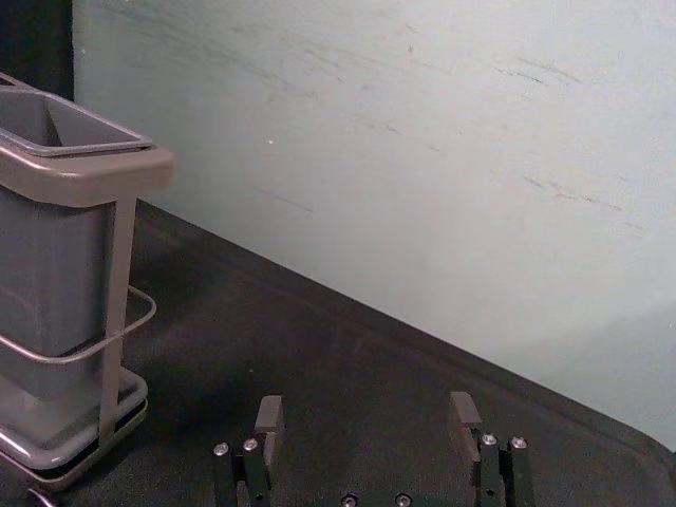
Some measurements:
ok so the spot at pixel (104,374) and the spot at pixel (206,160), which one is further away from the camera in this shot spot at pixel (206,160)
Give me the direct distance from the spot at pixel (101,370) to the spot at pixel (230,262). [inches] 8.7
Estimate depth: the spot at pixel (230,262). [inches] 16.3
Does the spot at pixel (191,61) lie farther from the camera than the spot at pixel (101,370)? yes
